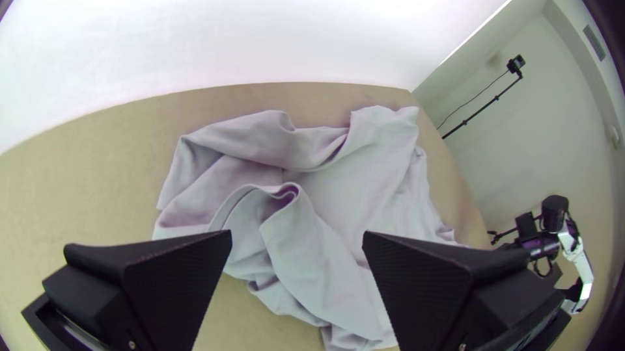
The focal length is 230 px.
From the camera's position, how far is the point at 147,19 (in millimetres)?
153

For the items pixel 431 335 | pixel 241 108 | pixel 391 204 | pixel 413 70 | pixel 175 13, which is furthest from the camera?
pixel 413 70

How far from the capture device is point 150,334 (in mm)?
41

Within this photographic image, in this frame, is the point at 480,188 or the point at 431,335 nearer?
the point at 431,335

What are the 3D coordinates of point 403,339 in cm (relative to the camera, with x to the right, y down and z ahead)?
(4.0, 6.1, 6.1)

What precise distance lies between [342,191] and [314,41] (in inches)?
10.06

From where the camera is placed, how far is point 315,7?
26.2 cm

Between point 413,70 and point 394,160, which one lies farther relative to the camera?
point 413,70

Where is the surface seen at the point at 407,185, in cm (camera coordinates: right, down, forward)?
(19.7, 1.4, 37.2)

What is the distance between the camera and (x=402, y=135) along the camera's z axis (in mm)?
420

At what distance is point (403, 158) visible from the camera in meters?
0.389

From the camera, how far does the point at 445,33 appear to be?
0.476m

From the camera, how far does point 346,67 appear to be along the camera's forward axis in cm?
45.0

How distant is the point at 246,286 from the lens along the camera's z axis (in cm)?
19.9

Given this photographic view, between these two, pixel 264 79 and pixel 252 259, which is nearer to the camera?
pixel 252 259

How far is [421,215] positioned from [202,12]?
451 millimetres

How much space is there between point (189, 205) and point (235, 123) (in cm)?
9.6

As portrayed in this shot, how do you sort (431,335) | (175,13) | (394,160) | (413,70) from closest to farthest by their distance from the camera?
1. (431,335)
2. (175,13)
3. (394,160)
4. (413,70)

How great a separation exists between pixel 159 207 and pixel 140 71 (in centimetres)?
17.4

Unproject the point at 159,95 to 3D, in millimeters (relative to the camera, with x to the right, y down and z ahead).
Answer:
(-181, -108, 240)

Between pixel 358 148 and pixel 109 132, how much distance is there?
1.190 feet

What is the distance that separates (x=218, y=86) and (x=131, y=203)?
8.01 inches

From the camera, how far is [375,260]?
9.1 centimetres
